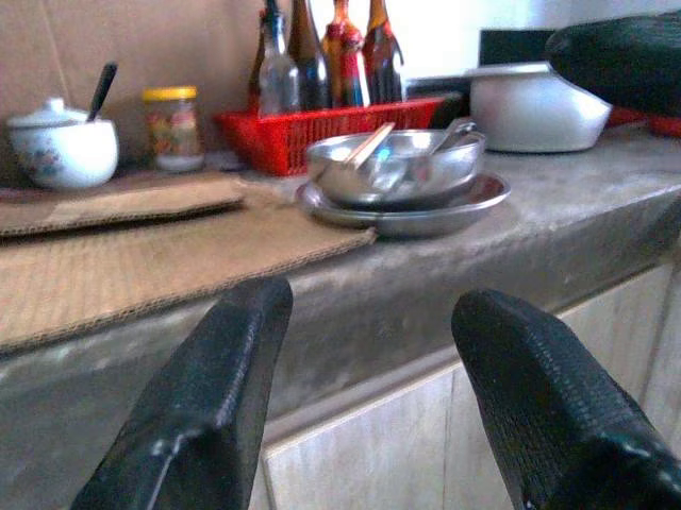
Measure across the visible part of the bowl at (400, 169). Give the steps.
True span ~ 12.6 cm
Edges: (308, 175), (478, 165)
Span in pixels = sqrt((478 - 308)**2 + (175 - 165)**2) = 170 px
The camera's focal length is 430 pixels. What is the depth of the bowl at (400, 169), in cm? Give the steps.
Distance from the camera = focal length * true span / span in pixels = 430 * 12.6 / 170 = 31.9 cm
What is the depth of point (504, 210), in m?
0.387
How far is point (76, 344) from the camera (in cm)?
21.0
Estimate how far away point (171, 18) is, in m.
0.638
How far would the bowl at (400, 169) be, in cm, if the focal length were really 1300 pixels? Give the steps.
Distance from the camera = focal length * true span / span in pixels = 1300 * 12.6 / 170 = 96.4 cm
